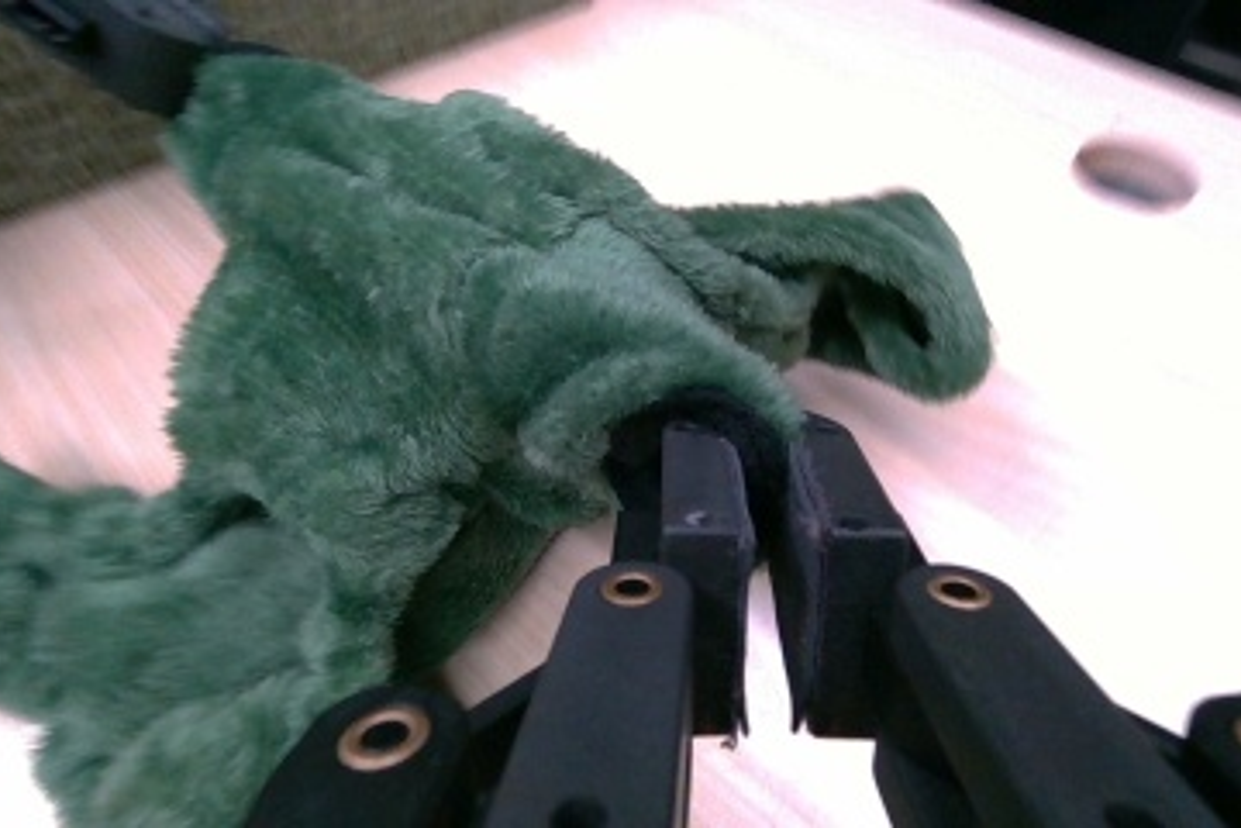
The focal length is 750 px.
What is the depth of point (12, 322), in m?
0.27
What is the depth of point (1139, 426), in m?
0.24
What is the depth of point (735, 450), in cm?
9.3
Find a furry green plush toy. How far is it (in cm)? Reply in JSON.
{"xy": [463, 301], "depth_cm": 12.4}
